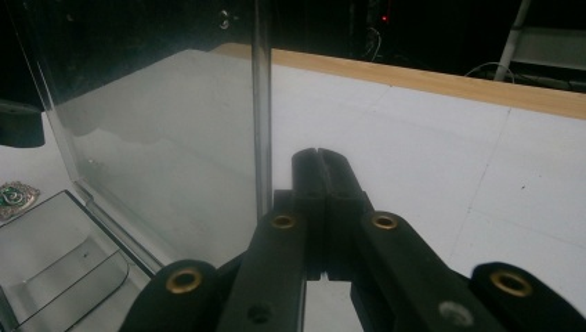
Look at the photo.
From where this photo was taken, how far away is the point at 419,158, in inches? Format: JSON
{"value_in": 9.8}
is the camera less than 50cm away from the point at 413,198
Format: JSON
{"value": true}
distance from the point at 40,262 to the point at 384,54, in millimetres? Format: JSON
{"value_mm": 1879}
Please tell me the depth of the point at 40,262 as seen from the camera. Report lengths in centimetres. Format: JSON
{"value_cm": 20.9}
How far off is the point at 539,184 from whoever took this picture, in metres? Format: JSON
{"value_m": 0.213}
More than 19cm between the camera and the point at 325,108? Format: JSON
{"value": true}
